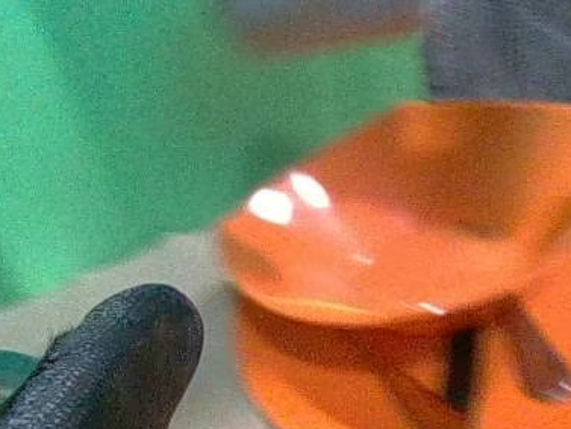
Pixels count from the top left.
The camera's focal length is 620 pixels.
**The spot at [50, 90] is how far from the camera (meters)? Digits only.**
0.384

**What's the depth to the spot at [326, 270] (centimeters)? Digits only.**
31.0

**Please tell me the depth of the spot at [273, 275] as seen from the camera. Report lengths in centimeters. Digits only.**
28.4

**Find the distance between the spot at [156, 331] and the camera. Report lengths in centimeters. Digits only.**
8.4

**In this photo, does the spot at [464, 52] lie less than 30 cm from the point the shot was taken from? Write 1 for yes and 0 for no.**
0

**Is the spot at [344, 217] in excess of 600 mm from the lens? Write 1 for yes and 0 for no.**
0

